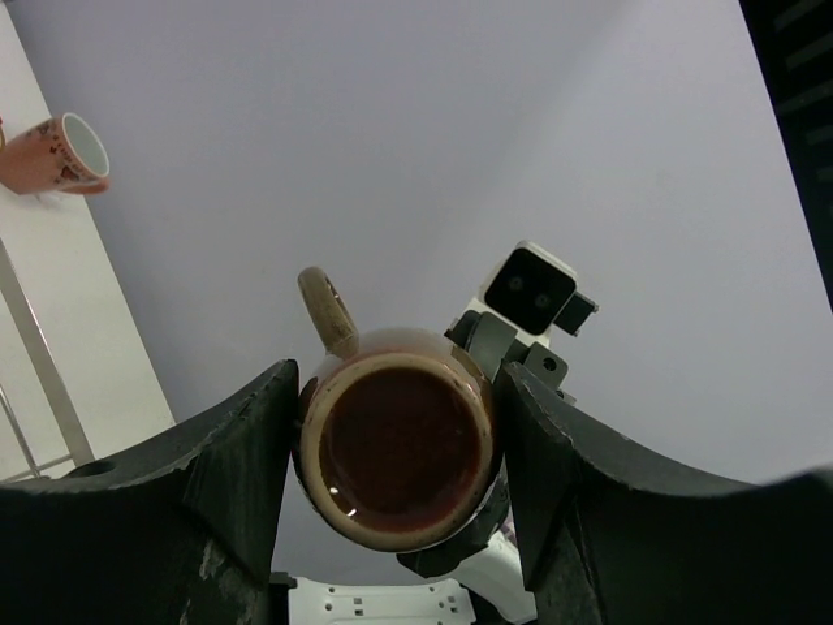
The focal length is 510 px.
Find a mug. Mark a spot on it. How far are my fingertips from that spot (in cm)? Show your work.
Where the fingertips would meet: at (396, 400), depth: about 14.8 cm
Mug: at (59, 155), depth: about 50.2 cm
Forward = object depth - fingertip depth = 50.2 - 14.8 = 35.4 cm
Right of the fingertips: about -35.8 cm
Down from the fingertips: about -18.5 cm
Distance = sqrt(forward^2 + right^2 + down^2) = sqrt(35.4^2 + (-35.8)^2 + (-18.5)^2) = 53.6 cm
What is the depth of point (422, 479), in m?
0.118
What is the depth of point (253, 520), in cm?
10.9
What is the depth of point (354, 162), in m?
0.718
